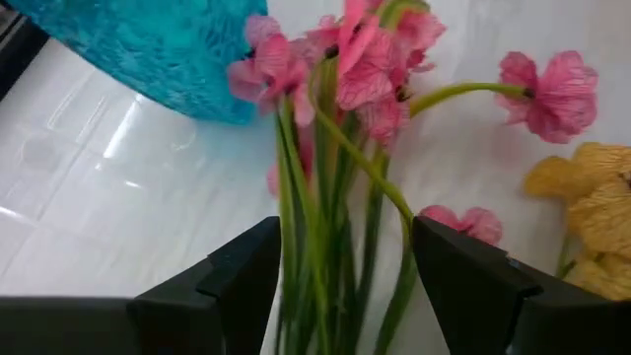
(1) What's the camera depth reading for the surface at (495, 44)? [centimetres]
Solution: 16.3 cm.
(2) What's the camera depth reading for the surface at (325, 182)? [centimetres]
Solution: 12.7 cm.
(3) What's the camera depth reading for the surface at (386, 252)? [centimetres]
Solution: 13.3 cm.
(4) What's the camera depth reading for the surface at (253, 154)? [centimetres]
Solution: 16.9 cm.
(5) What's the camera depth reading for the surface at (316, 286)? [centimetres]
Solution: 12.4 cm.
(6) What's the camera depth reading for the surface at (497, 305)? [centimetres]
Solution: 6.4 cm.
